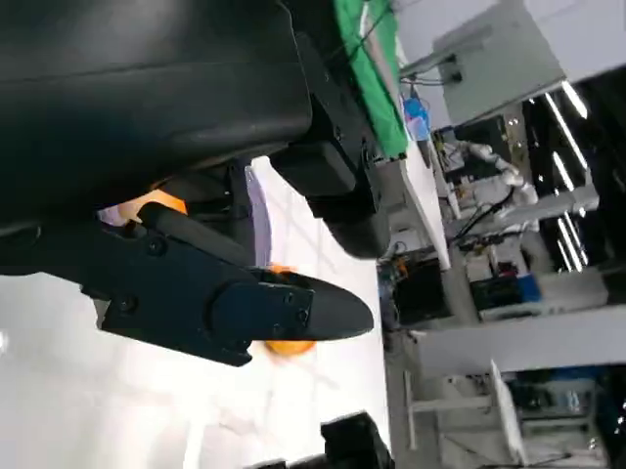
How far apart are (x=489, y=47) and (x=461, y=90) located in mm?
211

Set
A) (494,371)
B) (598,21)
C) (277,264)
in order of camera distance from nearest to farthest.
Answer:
(277,264)
(598,21)
(494,371)

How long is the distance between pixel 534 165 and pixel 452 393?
2675 millimetres

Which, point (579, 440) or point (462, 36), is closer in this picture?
point (462, 36)

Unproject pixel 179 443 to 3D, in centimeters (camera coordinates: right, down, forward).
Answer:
(-10.4, 15.6, 28.5)

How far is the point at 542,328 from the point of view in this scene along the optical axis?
260.0 centimetres

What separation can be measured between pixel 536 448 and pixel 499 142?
309.7 centimetres

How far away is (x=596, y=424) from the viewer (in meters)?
3.67

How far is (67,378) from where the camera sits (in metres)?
0.23

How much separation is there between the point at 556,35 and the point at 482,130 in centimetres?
86.9

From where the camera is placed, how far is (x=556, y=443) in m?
3.75

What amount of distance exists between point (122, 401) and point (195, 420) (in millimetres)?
70

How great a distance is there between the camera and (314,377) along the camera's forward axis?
492 mm

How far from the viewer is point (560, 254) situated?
441.8 cm

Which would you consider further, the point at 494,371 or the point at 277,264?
the point at 494,371

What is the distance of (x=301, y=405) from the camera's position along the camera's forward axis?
0.45 metres

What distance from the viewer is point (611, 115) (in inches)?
150.99

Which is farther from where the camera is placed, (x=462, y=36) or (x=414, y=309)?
(x=414, y=309)

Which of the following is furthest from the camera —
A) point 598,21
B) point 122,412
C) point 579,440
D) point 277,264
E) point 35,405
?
point 579,440

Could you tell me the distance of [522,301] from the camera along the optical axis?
4.53 meters

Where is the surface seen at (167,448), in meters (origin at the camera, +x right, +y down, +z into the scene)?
(-0.108, 0.154, 0.275)

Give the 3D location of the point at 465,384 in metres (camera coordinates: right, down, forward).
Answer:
(1.281, 1.301, 3.339)

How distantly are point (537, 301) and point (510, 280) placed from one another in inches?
14.51
